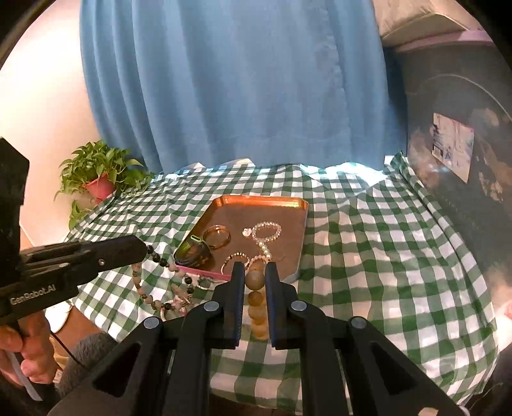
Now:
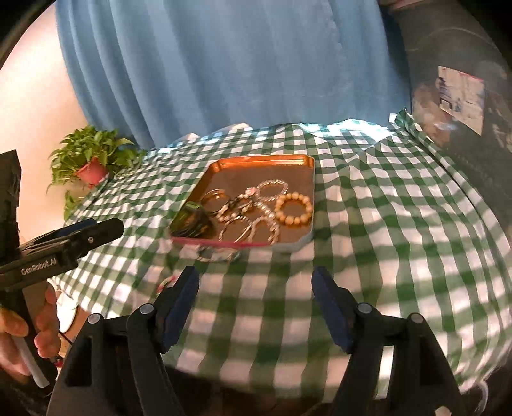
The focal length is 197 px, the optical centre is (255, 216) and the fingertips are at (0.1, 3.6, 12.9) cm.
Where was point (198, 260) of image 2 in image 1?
[198, 288]
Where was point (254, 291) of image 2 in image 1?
[245, 318]
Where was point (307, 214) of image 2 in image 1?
[295, 255]
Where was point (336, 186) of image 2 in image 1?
[325, 231]
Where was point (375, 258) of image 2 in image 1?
[350, 298]
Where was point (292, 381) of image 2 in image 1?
[270, 393]
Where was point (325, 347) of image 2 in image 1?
[299, 368]
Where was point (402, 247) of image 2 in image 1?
[376, 290]
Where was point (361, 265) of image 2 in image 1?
[336, 304]
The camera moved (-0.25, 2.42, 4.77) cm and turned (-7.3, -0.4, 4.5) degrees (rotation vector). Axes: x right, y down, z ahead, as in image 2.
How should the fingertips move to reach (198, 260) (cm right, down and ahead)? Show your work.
Same point in image 1: (198, 288)
Lens distortion: small
With the camera's turn undone = (198, 288) rotated by (7.3, 0.4, -4.5) degrees = (206, 265)
Disparity in x = 206 - 198 = 8 px, too small to triangulate
Estimated depth ≈ 28.9 cm
Right of the camera ≈ -8.7 cm
Down from the camera ≈ 6.7 cm
Offset = (right, down, depth) - fingertips = (-8.7, 6.7, 28.9) - (0.1, 3.6, 12.9) = (-8.8, 3.1, 16.0) cm
Between the fingers? no
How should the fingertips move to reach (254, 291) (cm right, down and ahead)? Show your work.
Same point in image 1: (245, 318)
Lens distortion: too large to triangulate
Estimated depth ≈ 23.3 cm
Right of the camera ≈ 0.0 cm
Down from the camera ≈ 9.3 cm
Offset = (right, down, depth) - fingertips = (0.0, 9.3, 23.3) - (0.1, 3.6, 12.9) = (-0.1, 5.7, 10.4) cm
Between the fingers? no
